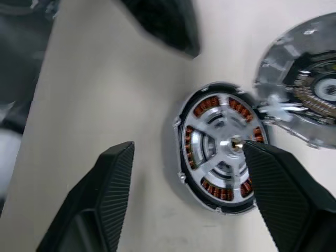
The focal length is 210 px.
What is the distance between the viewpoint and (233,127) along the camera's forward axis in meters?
0.162

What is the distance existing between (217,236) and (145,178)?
7.6 centimetres

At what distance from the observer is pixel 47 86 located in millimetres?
129

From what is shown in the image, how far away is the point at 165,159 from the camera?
156 mm

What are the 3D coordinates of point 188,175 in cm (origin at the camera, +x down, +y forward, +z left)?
(3.4, 14.0, -1.5)

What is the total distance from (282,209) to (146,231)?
0.098 metres

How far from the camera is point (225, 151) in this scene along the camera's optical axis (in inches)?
6.08

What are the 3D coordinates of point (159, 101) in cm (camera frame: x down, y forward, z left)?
(-1.9, 16.1, 0.5)

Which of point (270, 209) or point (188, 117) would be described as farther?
point (188, 117)

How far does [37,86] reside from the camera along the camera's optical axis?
0.127 metres

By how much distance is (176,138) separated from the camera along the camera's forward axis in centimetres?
14.6

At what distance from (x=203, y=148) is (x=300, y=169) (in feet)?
0.268

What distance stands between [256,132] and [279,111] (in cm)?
2.6

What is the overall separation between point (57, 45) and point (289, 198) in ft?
0.497

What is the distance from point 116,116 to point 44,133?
0.149ft

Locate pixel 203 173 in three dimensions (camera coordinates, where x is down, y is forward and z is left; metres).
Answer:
(0.033, 0.144, -0.026)

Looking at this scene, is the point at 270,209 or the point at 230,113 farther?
the point at 230,113

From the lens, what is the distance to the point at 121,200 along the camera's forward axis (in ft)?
0.253

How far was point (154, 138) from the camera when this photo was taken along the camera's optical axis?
154mm

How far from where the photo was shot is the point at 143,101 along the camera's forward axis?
0.155m
